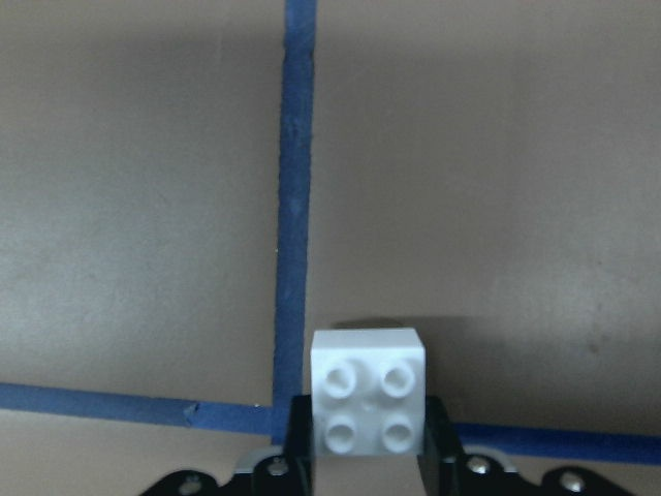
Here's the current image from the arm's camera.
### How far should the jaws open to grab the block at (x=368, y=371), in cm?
Roughly 3.3 cm.

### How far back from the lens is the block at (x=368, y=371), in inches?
Approximately 5.5 in.

